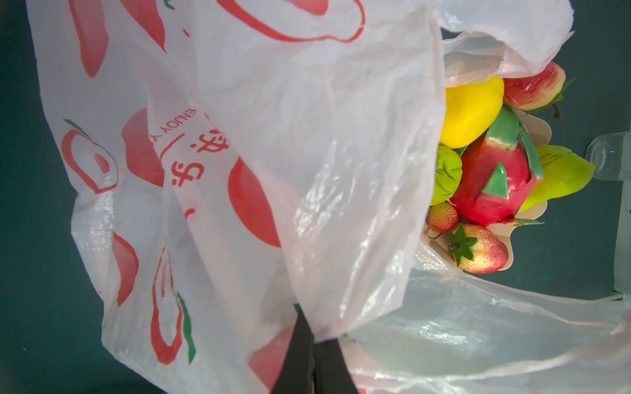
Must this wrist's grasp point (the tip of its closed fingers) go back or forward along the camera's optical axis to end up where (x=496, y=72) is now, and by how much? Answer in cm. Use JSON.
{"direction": "forward", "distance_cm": 10.2}

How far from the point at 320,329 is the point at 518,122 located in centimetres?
32.1

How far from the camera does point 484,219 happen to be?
0.270 m

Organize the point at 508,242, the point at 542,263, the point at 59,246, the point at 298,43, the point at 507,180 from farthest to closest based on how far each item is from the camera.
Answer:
the point at 542,263 → the point at 508,242 → the point at 507,180 → the point at 59,246 → the point at 298,43

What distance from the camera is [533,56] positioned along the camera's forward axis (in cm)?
14.9

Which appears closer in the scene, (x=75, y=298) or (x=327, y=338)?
(x=327, y=338)

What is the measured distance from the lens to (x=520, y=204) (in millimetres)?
264

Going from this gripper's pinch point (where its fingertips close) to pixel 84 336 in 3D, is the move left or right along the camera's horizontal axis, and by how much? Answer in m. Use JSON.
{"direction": "left", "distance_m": 0.222}

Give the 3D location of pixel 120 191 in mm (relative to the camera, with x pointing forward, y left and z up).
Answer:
(184, 159, 3)

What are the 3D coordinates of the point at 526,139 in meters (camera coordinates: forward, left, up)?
(0.253, -0.250, 0.061)

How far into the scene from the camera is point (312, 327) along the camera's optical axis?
78 millimetres

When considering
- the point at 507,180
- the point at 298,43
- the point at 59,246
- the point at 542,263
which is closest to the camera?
the point at 298,43

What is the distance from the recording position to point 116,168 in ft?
0.598

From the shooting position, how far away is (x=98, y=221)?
0.186 metres

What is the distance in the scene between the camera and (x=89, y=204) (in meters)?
0.185

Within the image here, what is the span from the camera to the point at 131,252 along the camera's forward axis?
0.593ft

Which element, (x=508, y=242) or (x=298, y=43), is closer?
(x=298, y=43)

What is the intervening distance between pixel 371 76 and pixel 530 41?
161mm

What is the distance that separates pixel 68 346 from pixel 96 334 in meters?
0.023

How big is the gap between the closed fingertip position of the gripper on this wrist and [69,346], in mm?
278

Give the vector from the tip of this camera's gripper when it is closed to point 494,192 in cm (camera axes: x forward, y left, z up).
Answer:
(15.7, -21.2, 5.4)

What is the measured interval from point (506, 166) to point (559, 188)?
0.074 metres

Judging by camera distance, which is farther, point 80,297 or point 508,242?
point 508,242

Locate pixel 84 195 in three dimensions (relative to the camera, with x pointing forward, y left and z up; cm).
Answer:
(18.3, 18.9, 0.0)

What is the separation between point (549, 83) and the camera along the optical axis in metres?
0.217

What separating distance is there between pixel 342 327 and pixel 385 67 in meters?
0.082

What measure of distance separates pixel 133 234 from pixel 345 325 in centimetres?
19.1
